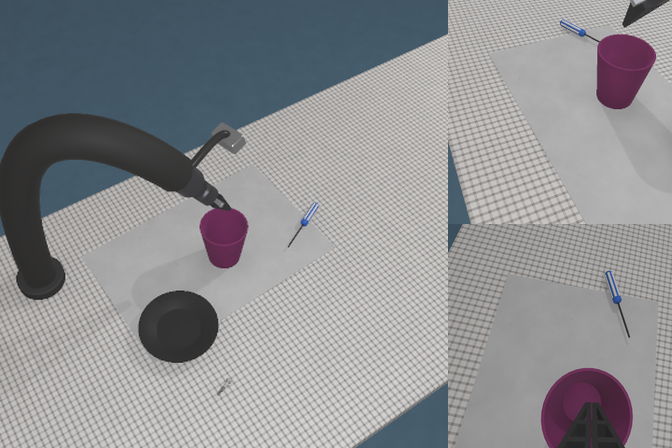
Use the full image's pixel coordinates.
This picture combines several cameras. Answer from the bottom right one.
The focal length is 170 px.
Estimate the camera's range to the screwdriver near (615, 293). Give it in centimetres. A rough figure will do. 28
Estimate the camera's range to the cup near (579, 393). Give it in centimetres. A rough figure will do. 26
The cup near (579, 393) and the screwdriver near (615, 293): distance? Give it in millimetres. 177
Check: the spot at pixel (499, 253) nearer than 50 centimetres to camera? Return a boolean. True
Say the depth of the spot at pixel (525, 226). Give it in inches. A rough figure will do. 14
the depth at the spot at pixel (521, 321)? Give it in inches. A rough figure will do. 12
